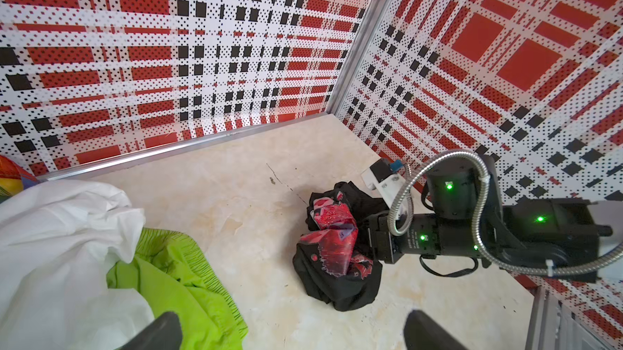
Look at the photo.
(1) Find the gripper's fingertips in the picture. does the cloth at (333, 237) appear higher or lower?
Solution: higher
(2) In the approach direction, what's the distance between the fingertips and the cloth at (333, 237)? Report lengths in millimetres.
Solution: 223
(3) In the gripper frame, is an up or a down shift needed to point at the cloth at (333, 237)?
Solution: down
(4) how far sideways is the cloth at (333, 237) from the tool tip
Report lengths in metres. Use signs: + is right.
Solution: 0.066
